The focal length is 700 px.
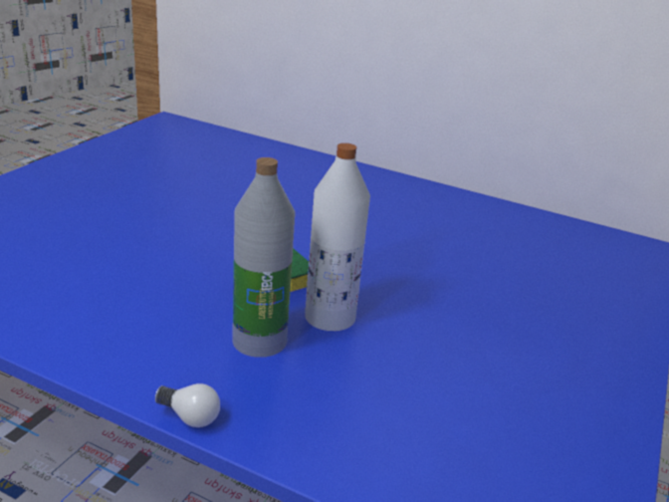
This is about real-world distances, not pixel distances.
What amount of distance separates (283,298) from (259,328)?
0.195 feet

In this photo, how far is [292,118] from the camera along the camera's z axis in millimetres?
1884

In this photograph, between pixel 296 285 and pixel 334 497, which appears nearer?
pixel 334 497

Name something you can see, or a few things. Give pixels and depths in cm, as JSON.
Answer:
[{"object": "bulb", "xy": [191, 403], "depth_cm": 92.5}, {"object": "bottle", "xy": [336, 243], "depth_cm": 109.6}]

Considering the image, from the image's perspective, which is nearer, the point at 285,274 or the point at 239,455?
the point at 239,455

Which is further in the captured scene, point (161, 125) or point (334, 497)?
point (161, 125)

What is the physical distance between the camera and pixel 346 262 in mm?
1116

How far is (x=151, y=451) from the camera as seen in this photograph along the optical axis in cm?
179.9

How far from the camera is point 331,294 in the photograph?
114.2cm

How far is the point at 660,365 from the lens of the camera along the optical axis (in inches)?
46.15

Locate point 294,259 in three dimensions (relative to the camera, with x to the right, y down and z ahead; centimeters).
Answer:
(-7.5, 1.6, 130.7)

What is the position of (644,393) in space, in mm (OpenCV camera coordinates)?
(485, 224, 1102)

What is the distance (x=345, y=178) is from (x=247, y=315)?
0.255 metres

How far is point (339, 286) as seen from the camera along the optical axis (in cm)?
113.5

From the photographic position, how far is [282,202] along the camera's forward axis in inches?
39.29

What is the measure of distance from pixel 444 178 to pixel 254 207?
0.874 m

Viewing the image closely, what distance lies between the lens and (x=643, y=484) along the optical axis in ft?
3.066

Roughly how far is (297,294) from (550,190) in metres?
0.728
